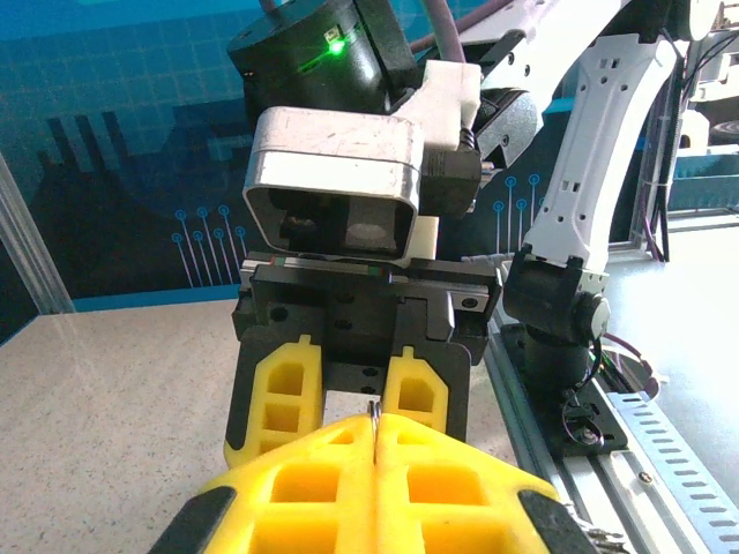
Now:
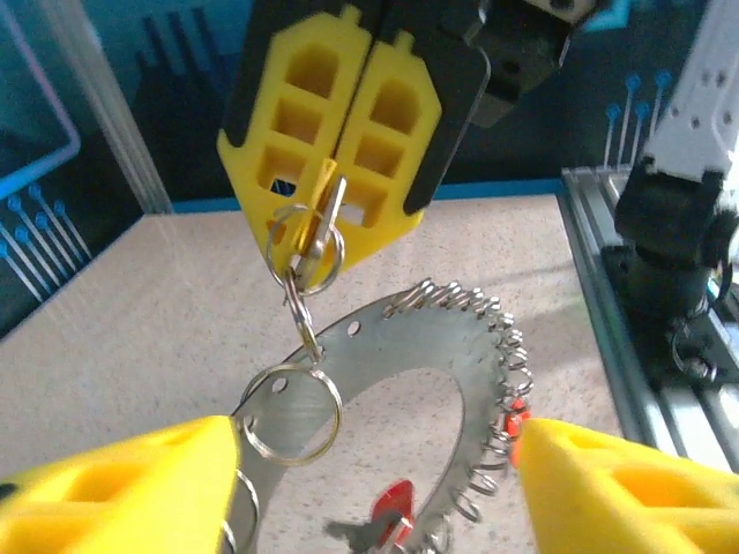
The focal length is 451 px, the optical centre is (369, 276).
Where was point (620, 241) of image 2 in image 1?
[515, 320]
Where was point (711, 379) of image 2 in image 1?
[601, 445]
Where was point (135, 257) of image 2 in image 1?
[25, 363]
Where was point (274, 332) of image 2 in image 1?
[185, 436]
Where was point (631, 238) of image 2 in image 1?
[518, 317]
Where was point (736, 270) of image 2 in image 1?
[610, 341]
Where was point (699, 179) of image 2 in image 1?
[565, 265]
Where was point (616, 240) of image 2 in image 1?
[511, 319]
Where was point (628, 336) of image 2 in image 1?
[530, 410]
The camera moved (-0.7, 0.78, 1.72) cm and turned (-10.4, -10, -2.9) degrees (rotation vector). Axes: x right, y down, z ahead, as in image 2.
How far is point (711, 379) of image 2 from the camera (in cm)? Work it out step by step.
Match in image 1: (601, 445)
Lens distortion: small
Corrected for the turn = (601, 445) rotated by (10.4, 10, 2.9) degrees = (687, 384)
Parallax in x = 687 - 711 = -24 px
Pixels from centre = 687 - 369 = 318 px
Depth = (focal length * move right - pixels from centre * move ahead) / parallax = (451 * (-0.7) - 318 * 1.72) / (-24) = (-315.7 - 546.96) / (-24) = -862.66 / (-24) = 35.9 cm
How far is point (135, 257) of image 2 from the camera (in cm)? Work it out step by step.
Match in image 1: (25, 363)
Lens distortion: small
Corrected for the turn = (25, 363) rotated by (10.4, 10, 2.9) degrees = (138, 262)
Parallax in y = 262 - 257 = 5 px, too small to triangulate
Depth: about 69.3 cm
